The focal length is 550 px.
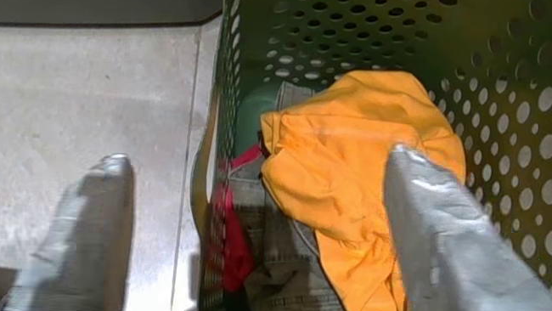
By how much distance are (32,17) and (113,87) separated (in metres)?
0.134

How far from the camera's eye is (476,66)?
1.888 feet

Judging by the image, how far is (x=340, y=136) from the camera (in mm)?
529

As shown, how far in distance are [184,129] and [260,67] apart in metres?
0.131

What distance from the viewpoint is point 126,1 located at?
0.664m

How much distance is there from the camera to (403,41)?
621 millimetres

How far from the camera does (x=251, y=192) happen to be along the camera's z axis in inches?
25.32

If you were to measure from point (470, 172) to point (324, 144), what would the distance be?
0.153 meters

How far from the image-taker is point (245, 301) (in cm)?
61.2

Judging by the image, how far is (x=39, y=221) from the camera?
0.650 meters

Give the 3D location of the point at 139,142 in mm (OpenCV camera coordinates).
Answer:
(-177, -18, 696)

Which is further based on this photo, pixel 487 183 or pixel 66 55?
pixel 66 55

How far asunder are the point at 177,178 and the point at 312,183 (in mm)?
228

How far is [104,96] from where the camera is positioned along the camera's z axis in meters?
0.705

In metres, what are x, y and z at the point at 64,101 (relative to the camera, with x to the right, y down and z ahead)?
(-0.276, -0.071, 0.696)

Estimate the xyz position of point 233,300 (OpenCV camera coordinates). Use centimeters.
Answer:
(-5.0, 16.2, 61.0)

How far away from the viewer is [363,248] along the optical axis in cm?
54.5

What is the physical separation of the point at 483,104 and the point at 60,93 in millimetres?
502

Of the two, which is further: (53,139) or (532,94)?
(53,139)

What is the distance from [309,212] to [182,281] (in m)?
0.214
